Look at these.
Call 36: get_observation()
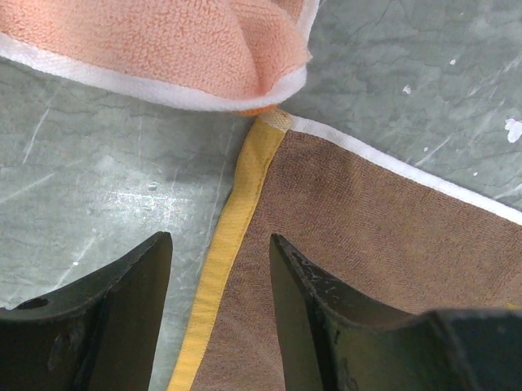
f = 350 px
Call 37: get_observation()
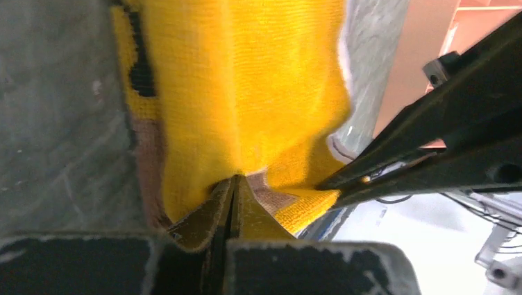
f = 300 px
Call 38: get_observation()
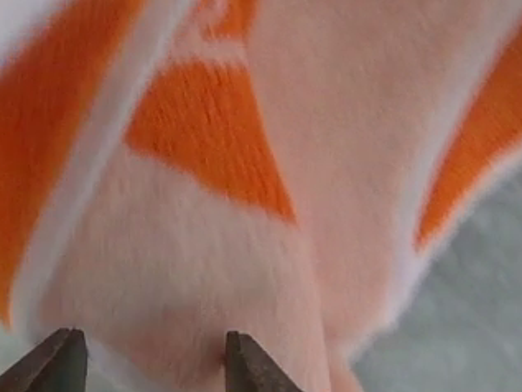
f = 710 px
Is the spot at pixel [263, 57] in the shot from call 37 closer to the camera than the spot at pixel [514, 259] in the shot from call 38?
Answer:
yes
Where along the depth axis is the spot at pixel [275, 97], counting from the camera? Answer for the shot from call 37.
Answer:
14 cm
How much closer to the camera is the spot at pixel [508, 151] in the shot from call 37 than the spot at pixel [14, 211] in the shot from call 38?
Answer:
3 cm
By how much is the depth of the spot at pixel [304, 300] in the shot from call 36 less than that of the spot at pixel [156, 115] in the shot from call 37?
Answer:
2 cm
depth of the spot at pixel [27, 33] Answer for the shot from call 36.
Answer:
9 cm
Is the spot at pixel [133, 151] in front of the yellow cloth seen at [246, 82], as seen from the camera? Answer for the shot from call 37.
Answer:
yes
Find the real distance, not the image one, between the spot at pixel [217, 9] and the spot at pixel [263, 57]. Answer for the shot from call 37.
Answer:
4 cm
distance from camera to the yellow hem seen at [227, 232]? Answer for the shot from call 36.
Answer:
19 cm
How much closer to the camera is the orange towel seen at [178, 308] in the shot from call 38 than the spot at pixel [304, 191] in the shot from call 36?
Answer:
4 cm
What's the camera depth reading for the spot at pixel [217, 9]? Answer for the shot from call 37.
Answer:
9 cm
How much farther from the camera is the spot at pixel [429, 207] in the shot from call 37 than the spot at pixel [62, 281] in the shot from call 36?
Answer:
88 cm
